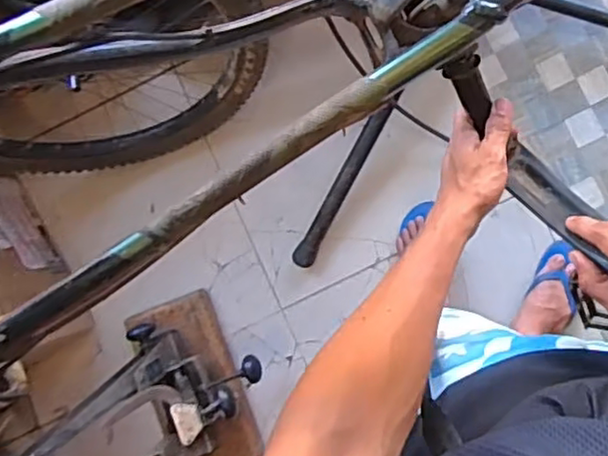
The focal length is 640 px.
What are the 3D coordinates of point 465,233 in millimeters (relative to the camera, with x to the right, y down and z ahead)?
(143, 2, 547)

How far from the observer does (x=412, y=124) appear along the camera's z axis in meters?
1.28

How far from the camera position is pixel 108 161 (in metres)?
1.41

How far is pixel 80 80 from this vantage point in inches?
46.01

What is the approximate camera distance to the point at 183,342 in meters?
1.40

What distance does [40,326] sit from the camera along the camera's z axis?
412 mm

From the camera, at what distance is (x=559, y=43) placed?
1.26m

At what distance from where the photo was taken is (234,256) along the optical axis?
1.45 metres

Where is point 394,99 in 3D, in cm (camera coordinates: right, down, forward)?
(18.6, -26.3, 124.8)

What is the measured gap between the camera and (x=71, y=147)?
1.40 m

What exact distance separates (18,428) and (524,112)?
122.3cm

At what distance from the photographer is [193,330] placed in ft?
4.62

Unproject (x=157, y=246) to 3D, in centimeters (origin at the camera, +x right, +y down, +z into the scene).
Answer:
(-7.4, 0.6, 37.3)
